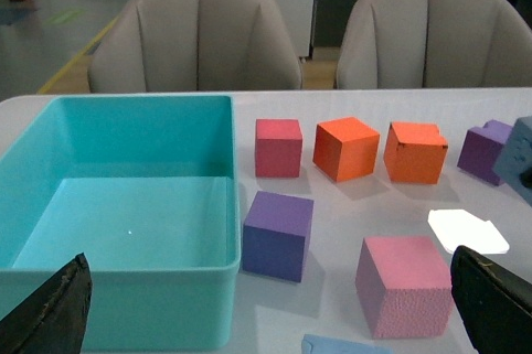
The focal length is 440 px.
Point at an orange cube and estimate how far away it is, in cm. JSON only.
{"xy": [344, 143], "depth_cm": 54.5}
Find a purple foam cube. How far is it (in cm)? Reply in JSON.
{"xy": [278, 221], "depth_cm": 40.8}
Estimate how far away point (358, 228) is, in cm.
49.7
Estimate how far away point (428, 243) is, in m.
0.378
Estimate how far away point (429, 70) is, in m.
1.050
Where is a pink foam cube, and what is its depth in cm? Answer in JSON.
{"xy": [403, 281], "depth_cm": 34.2}
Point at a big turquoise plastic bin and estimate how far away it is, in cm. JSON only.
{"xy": [124, 180], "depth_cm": 58.4}
